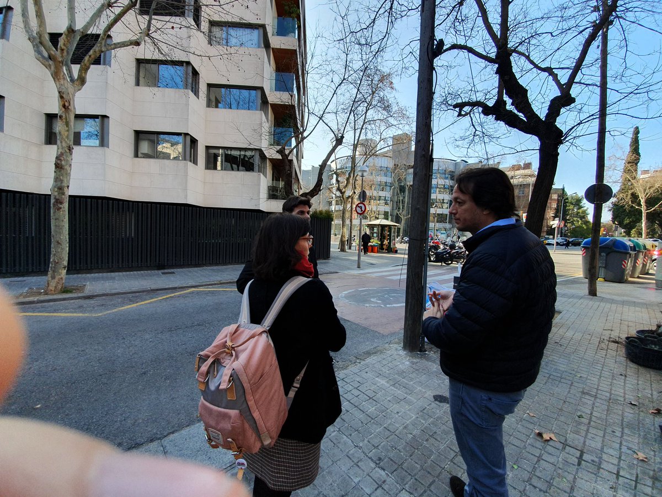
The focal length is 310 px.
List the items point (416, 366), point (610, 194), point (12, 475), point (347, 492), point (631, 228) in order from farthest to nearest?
point (631, 228) > point (610, 194) > point (416, 366) > point (347, 492) > point (12, 475)

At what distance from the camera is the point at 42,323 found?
17.8ft

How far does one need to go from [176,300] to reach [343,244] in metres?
17.6

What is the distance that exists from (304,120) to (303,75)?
4.37 m

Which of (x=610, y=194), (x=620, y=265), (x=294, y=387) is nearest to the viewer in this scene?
(x=294, y=387)

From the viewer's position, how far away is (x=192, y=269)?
12242 mm

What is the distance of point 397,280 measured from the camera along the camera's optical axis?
11438 mm

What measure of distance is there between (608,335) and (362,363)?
16.0 ft

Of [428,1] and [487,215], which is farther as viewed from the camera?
[428,1]

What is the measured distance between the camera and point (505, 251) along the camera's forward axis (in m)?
1.49

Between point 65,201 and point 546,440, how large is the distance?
10.2 metres

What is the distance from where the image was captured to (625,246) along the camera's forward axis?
11.8 m

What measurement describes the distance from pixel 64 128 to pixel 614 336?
1249cm

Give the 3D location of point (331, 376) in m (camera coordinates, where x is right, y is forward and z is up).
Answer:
(0.00, 1.71, -0.72)

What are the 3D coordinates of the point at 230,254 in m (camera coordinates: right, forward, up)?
(-4.57, 13.86, -0.29)

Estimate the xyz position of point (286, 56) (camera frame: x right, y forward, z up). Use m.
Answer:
(-2.84, 19.30, 12.14)

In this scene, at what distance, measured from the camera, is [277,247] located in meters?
1.57

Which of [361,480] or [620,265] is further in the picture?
[620,265]

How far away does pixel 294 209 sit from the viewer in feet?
11.2

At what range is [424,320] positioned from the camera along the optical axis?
1807 mm

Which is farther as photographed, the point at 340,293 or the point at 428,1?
the point at 340,293

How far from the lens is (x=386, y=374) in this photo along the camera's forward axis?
3715mm

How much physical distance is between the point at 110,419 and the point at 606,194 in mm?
11739
